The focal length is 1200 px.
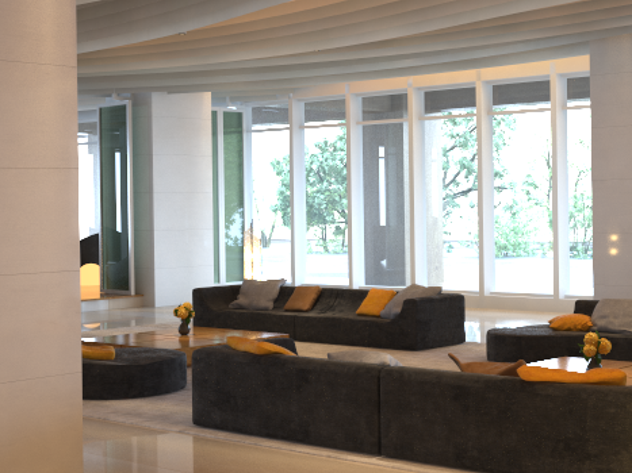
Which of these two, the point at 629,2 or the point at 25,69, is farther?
the point at 629,2

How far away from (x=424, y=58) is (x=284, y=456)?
9147 mm

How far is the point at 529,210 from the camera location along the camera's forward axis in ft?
58.7

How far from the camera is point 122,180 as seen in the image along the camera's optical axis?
20185 mm

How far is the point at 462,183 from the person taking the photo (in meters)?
18.8

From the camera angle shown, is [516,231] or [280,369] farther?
[516,231]

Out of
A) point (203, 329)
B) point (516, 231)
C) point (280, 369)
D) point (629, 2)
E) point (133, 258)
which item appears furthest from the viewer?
point (133, 258)

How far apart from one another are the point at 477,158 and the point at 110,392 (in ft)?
30.6

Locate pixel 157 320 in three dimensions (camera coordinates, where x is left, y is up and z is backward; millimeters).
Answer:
(2249, -1208, -17565)

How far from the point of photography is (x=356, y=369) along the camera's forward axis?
25.6 ft

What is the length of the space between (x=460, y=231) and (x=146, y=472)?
1185 centimetres

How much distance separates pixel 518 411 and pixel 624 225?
24.2 feet

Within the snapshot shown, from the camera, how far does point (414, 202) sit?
19223 mm

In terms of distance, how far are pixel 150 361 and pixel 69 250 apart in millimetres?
3115

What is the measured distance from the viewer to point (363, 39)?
1387cm

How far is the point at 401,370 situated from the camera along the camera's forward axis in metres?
7.55

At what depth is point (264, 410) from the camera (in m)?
8.40

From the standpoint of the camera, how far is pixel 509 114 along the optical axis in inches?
713

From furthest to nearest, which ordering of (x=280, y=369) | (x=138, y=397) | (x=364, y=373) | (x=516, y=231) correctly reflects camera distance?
(x=516, y=231)
(x=138, y=397)
(x=280, y=369)
(x=364, y=373)

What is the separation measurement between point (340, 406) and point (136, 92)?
504 inches

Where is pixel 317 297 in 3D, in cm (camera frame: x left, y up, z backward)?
(-3, -77, -1506)

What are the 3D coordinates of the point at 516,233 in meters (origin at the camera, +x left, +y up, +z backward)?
(-3.05, 0.05, -18.07)
